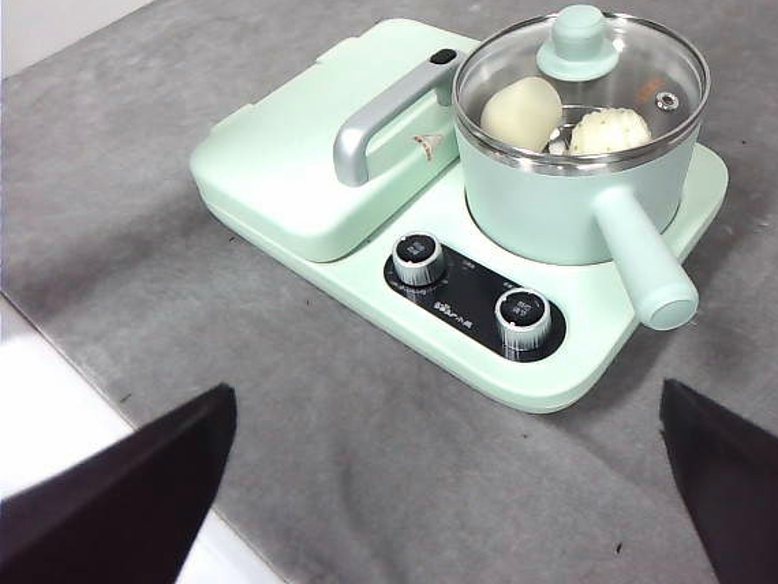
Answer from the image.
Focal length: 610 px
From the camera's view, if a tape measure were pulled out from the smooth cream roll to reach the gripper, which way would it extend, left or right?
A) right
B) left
B

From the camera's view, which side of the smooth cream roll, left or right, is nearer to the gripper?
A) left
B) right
A

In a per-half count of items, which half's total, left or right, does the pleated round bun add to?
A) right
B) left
A

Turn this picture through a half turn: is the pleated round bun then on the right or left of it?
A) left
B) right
A

